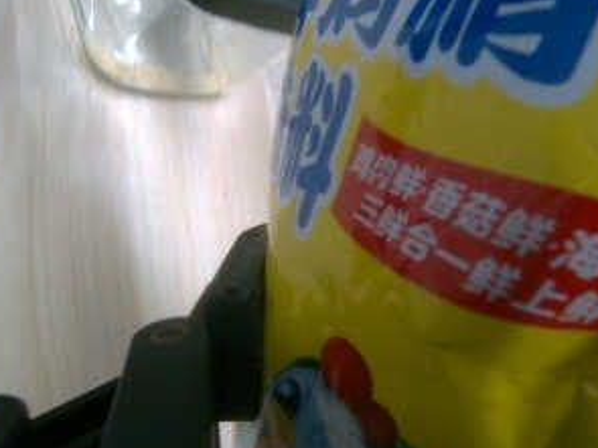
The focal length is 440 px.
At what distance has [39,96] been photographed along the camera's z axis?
0.170m

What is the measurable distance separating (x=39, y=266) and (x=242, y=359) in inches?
4.49

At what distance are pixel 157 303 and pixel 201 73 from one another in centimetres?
11.3

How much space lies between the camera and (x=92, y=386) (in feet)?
0.546

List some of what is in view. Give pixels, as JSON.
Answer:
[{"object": "bag", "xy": [534, 215]}]

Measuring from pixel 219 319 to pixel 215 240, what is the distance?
5.29 inches

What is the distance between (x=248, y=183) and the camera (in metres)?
0.231

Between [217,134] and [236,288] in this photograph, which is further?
[217,134]

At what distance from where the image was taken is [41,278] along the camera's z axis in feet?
0.528

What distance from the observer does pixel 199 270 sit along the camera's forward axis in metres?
0.203

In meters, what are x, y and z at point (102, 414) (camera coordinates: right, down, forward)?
(-0.031, 0.031, 0.073)

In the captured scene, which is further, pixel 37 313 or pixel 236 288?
pixel 37 313

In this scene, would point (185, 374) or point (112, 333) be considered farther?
point (112, 333)

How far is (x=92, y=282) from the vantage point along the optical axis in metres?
0.172

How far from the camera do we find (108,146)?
18.5cm

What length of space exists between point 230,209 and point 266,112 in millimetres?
64

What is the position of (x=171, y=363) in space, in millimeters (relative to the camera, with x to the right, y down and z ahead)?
(-19, 21, 69)

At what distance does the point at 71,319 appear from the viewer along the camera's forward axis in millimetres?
165
